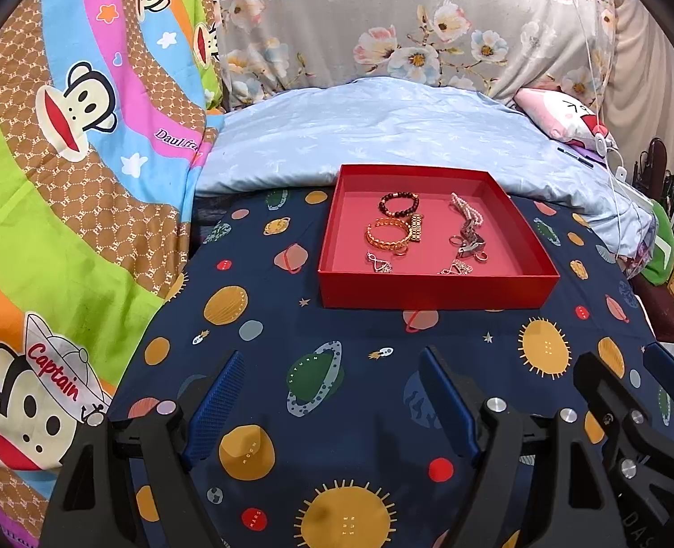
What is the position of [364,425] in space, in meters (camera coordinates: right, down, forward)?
(0.022, 0.116, 0.188)

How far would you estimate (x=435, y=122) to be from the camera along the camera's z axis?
0.649 metres

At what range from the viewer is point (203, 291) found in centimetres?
30.1

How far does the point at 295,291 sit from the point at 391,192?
241 mm

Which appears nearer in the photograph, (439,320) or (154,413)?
(154,413)

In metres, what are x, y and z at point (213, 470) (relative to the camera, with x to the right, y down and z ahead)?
(-0.095, 0.154, 0.159)

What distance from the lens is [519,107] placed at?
829mm

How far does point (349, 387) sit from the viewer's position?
8.37 inches

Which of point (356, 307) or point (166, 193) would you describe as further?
point (166, 193)

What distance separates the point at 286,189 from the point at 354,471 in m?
0.426

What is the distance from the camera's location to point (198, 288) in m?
0.306

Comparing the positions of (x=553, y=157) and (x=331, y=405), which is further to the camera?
(x=553, y=157)

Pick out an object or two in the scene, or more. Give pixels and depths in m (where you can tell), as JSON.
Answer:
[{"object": "shallow red tray", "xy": [432, 291], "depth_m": 0.238}, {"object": "dark bead bracelet", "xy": [397, 204]}, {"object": "pale blue quilt", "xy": [374, 127], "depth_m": 0.585}, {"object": "pink pearl strand", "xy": [466, 212]}, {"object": "monkey-print blanket", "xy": [61, 186]}, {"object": "gold chain bracelet", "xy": [388, 237]}]

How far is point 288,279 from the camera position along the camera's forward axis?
0.305 meters

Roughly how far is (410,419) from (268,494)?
4.86 inches

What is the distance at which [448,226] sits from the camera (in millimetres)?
357

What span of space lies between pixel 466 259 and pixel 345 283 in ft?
0.546

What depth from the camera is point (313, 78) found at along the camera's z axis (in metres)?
0.952
